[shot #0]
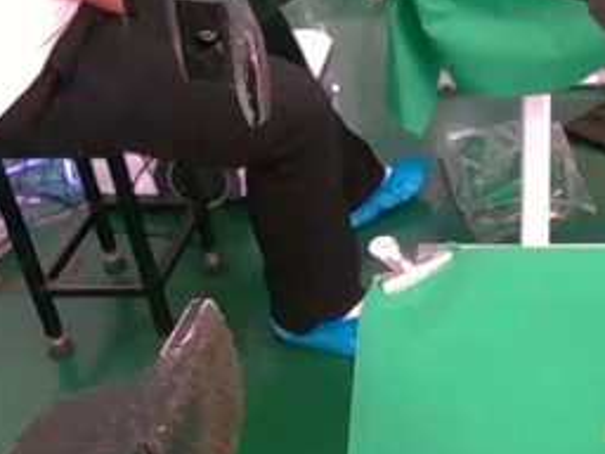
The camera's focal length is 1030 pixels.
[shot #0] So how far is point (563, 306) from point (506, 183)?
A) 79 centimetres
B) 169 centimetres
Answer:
B)
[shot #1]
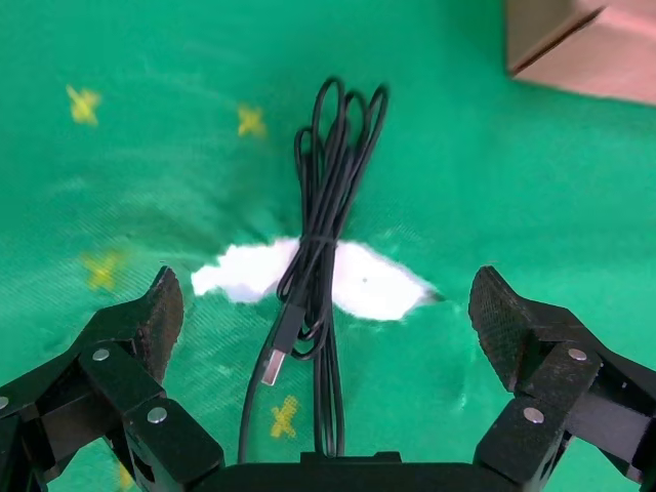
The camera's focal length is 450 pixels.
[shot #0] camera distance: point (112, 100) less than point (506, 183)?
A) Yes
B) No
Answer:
A)
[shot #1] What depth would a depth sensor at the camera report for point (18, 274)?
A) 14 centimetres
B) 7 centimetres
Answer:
A)
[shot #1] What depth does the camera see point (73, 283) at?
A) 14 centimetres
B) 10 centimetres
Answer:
A)
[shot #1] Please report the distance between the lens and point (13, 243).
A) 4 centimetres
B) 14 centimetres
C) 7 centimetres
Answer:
B)
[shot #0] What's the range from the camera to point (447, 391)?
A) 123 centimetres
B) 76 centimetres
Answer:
B)
